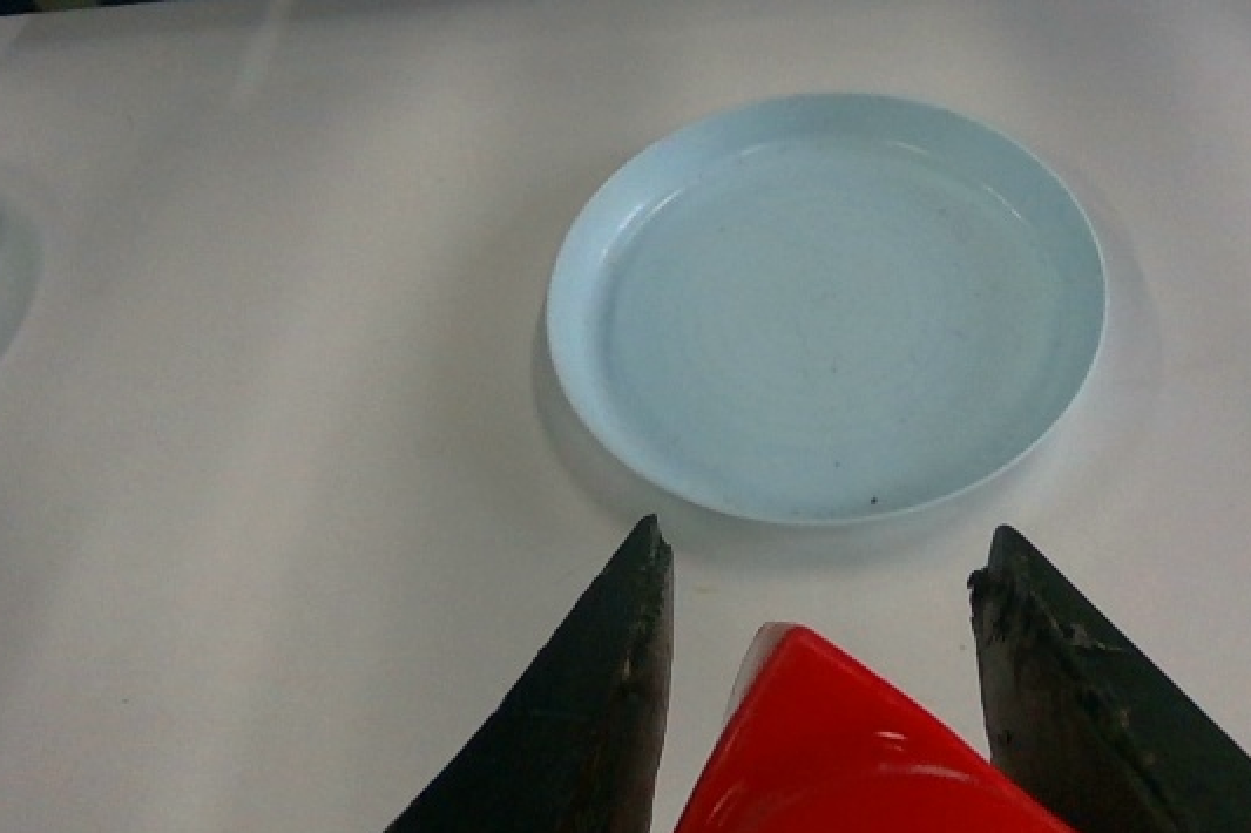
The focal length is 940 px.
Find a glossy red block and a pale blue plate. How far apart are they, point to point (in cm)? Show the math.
Glossy red block: at (853, 787), depth ~ 6.6 cm
Pale blue plate: at (829, 306), depth ~ 33.3 cm
Difference across the image ~ 5.0 cm
Depth difference = 33.3 - 6.6 = 26.7 cm
Straight-line distance = sqrt(difference across the image**2 + depth difference**2) = sqrt(5.0**2 + 26.7**2) = 27.2 cm
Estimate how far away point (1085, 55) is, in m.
0.409
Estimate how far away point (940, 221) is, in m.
0.352
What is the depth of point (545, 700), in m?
0.072
